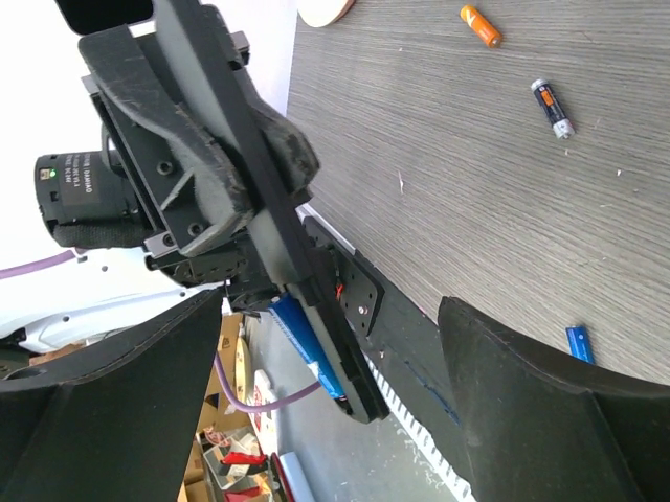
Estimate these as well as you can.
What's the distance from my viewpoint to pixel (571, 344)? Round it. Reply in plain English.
Its depth is about 25 cm.
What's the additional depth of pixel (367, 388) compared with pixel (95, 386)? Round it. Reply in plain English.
6 cm farther.
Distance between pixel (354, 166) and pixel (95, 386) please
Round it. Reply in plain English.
My estimate is 42 cm.
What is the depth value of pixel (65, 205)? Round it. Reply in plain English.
It's roughly 23 cm from the lens.
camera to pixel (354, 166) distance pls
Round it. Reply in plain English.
About 47 cm.
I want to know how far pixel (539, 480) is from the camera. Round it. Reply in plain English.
Around 8 cm.
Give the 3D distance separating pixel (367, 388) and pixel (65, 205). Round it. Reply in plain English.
About 21 cm.
